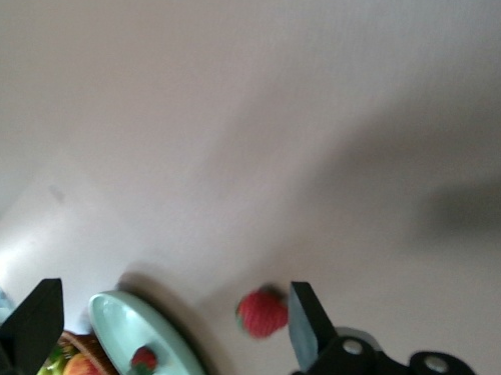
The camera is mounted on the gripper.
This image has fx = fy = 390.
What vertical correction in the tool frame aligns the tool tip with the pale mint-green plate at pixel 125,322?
down by 19.9 cm
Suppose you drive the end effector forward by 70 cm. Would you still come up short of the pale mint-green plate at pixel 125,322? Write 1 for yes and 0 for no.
0
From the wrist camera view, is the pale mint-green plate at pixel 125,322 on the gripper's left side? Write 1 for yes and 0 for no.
1
